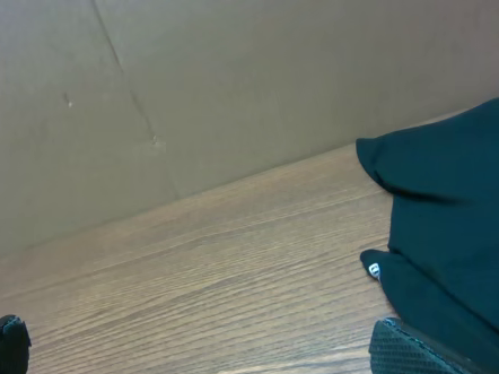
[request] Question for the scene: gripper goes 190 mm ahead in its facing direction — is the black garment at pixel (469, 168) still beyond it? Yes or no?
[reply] yes
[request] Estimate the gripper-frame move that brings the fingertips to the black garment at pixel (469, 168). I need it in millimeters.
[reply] Move 294 mm right, 61 mm down and 307 mm forward.
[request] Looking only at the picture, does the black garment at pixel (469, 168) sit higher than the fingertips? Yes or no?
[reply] Yes.
